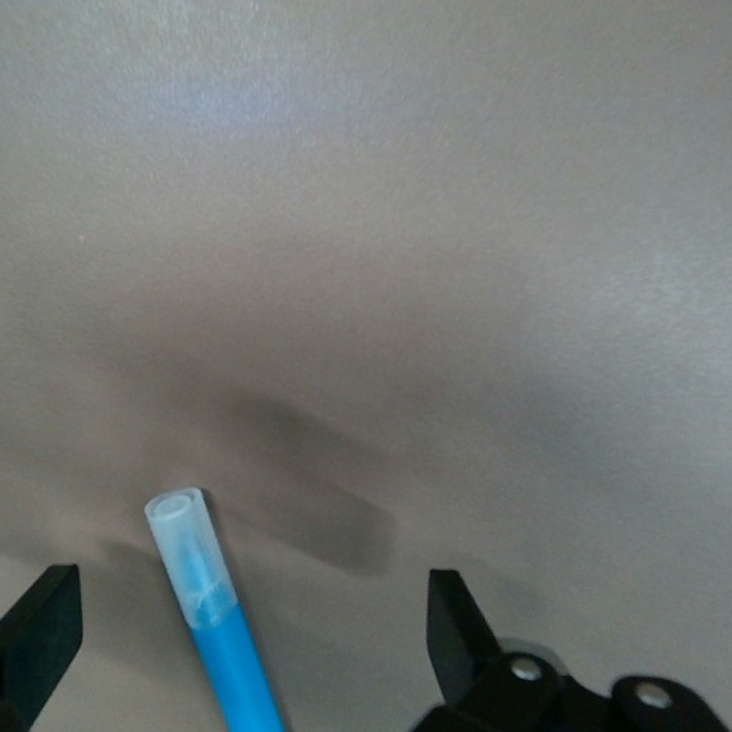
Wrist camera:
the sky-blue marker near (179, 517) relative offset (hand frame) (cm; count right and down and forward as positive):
[-2.1, -2.1, -0.6]
